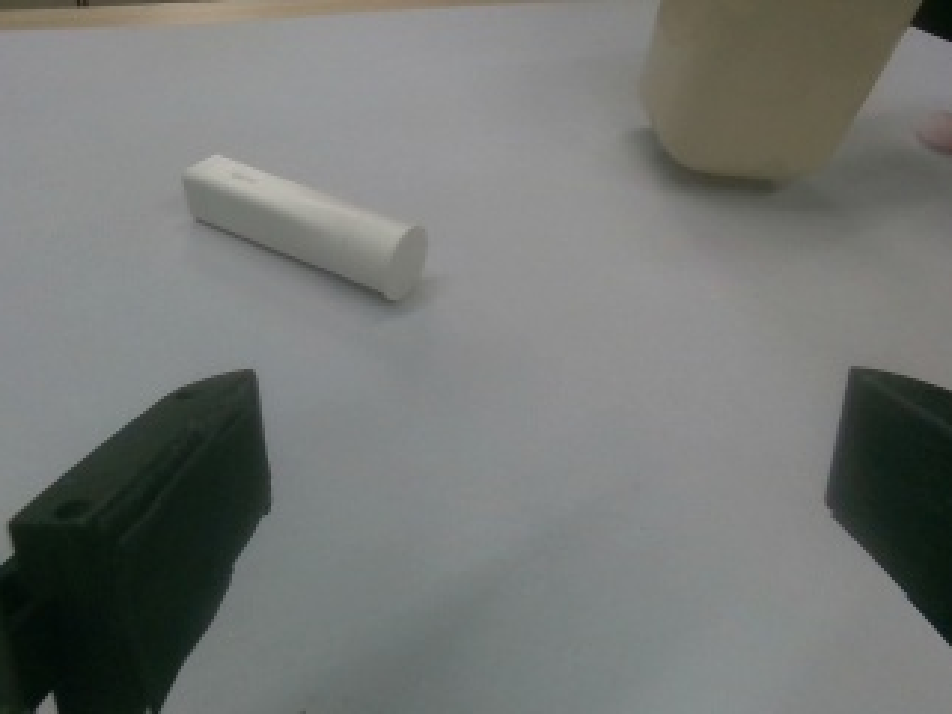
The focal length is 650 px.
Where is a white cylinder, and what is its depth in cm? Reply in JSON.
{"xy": [328, 233], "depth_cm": 20.9}
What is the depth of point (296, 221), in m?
0.213
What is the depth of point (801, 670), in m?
0.146
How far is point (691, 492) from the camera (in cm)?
17.7
